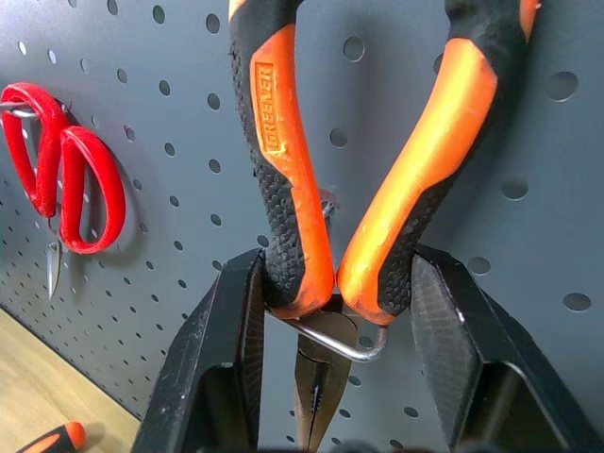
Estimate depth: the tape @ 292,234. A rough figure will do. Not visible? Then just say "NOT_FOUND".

NOT_FOUND

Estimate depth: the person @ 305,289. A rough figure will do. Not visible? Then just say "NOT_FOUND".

NOT_FOUND

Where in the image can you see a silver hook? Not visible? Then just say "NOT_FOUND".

343,345

